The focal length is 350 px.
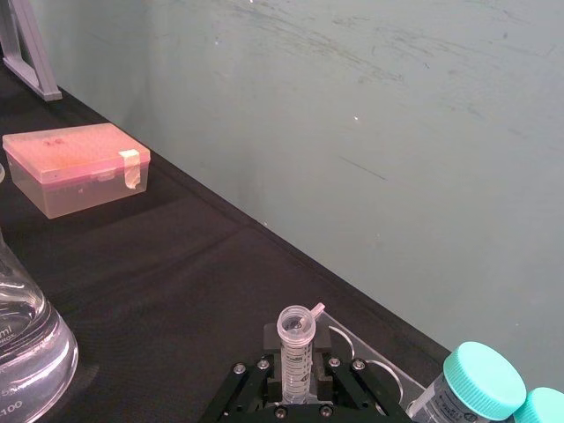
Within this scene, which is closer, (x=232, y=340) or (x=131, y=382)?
(x=131, y=382)

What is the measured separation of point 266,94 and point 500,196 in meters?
0.509

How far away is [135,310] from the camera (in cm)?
28.5

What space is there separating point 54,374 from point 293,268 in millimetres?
229

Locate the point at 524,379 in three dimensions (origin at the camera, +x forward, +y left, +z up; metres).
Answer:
(0.672, -0.477, -0.327)

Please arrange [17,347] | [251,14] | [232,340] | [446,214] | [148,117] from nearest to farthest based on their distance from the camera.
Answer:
[17,347]
[232,340]
[446,214]
[251,14]
[148,117]

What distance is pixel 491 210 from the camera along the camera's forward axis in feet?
1.968

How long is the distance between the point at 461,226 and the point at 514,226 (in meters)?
0.083

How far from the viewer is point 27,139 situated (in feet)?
1.135

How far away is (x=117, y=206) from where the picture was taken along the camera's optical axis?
0.383 m

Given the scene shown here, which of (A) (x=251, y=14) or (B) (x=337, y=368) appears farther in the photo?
(A) (x=251, y=14)

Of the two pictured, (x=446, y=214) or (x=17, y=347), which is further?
(x=446, y=214)

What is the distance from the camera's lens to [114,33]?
39.62 inches

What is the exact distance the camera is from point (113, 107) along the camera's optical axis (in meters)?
1.144

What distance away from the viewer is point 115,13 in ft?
3.198

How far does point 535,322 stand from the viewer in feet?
2.043

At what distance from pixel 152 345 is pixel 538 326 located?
67.7 centimetres

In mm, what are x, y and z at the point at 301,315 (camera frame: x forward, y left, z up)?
(147, -9, -44)

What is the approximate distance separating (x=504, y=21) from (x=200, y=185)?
50.0 centimetres

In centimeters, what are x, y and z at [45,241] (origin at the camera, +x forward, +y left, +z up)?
(31.9, 21.8, -2.7)

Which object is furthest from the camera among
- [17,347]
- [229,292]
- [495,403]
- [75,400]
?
[229,292]

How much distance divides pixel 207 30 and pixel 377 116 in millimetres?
460

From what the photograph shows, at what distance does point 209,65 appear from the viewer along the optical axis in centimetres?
84.5
